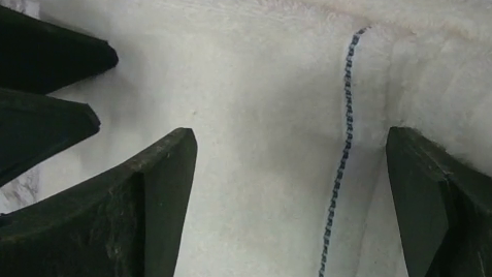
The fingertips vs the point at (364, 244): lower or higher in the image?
In the image, the fingertips appear higher than the point at (364, 244).

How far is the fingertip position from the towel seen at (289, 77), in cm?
3.1 centimetres in a straight line.

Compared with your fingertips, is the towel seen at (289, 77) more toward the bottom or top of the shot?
The towel seen at (289, 77) is nearer the top of the shot than the fingertips.

